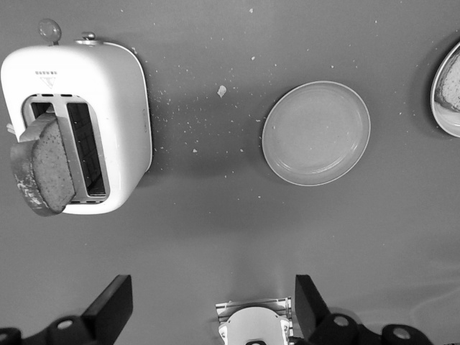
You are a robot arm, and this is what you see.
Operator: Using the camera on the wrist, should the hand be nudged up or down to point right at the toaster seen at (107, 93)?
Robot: Up.
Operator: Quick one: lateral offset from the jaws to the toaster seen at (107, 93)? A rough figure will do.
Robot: Left: 0.14 metres.
